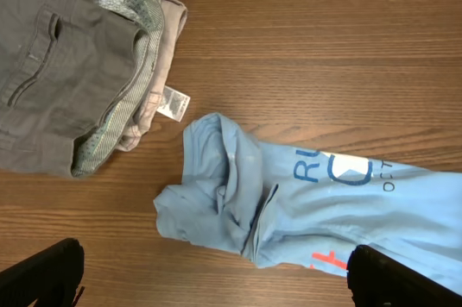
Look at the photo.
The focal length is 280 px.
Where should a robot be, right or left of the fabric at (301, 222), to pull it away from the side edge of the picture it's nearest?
Left

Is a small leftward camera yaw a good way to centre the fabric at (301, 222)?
No

